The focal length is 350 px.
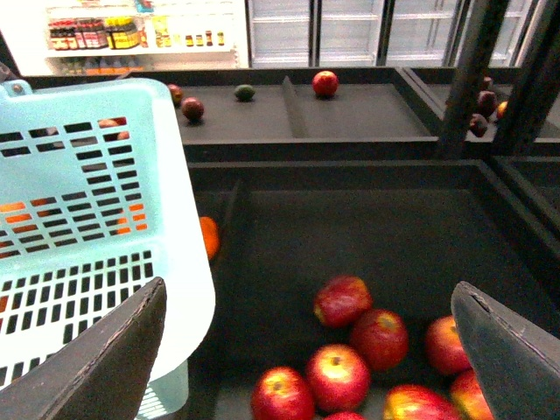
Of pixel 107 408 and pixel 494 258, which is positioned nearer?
pixel 107 408

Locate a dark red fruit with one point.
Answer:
[193, 108]

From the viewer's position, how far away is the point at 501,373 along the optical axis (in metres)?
0.080

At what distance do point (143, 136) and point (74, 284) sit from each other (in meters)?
0.187

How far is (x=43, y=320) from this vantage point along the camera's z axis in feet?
1.185

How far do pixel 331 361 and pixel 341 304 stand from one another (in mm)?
101

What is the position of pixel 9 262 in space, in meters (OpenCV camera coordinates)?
(-0.310, 0.056, 0.394)

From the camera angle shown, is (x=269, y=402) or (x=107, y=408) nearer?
(x=107, y=408)

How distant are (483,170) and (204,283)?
33.14 inches

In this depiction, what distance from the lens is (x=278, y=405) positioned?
38.5 cm

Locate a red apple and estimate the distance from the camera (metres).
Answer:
[324,83], 1.110 metres

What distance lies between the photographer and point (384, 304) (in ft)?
1.883

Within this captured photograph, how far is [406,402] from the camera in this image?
1.289ft

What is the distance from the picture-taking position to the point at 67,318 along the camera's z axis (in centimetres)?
36.4

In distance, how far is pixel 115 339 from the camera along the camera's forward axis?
7.3 cm

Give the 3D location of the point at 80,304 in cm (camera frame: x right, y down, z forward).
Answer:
(-21.5, 9.7, 37.1)

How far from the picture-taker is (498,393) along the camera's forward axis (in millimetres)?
82

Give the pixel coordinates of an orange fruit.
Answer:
[208,237]

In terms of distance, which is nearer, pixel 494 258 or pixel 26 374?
pixel 26 374

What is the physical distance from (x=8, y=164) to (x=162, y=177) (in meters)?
0.200

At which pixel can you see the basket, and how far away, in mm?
(88,220), 393 mm

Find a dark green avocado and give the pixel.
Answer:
(243,92)
